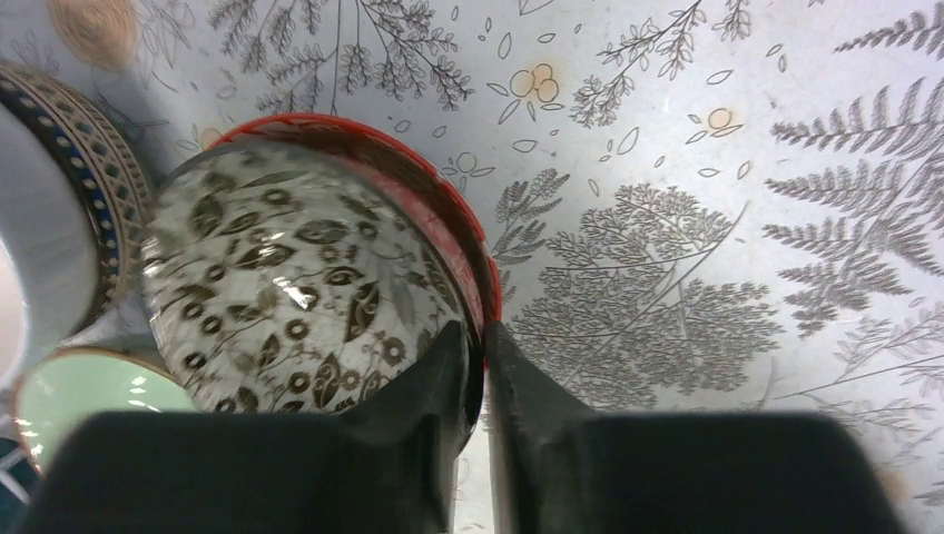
Operator: Is the white bowl seen at (47, 241) less than 0.18 m away from the gripper tips or not?
Robot: Yes
Operator: How far should the end effector advance along its axis to be level with the red patterned bowl seen at (407, 178)? Answer in m. Roughly is fine. Reply in plain English.
Robot: 0.03 m in the pointing direction.
Operator: How far does the pale green bowl seen at (87, 383) sit from the gripper fingertips? Answer in m. Roughly is fine. Reply in plain English.
Robot: 0.19 m, roughly.
Operator: gripper to the red patterned bowl seen at (407, 178): go left or go right? Reply in plain English.
Robot: For the red patterned bowl seen at (407, 178), it's left.
